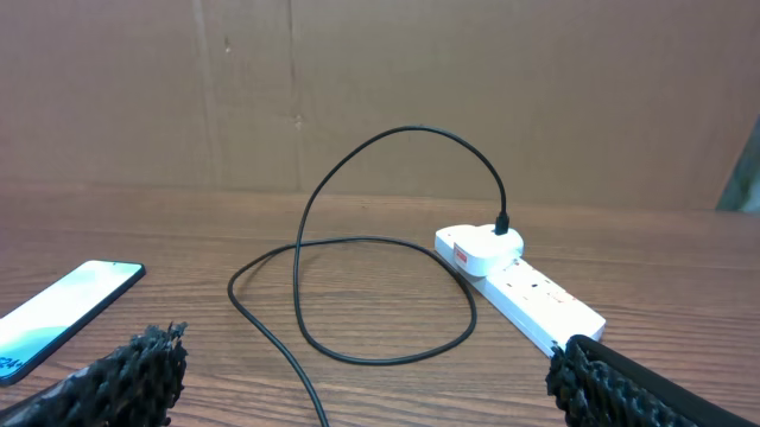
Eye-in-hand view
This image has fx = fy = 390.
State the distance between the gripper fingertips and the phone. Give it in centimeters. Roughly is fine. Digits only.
40
